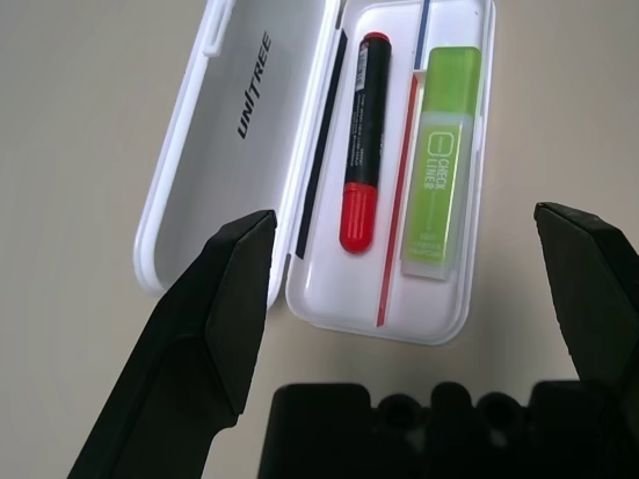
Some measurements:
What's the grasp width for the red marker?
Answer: Close to 1.7 cm.
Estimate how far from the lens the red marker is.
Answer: Approximately 23.7 cm.
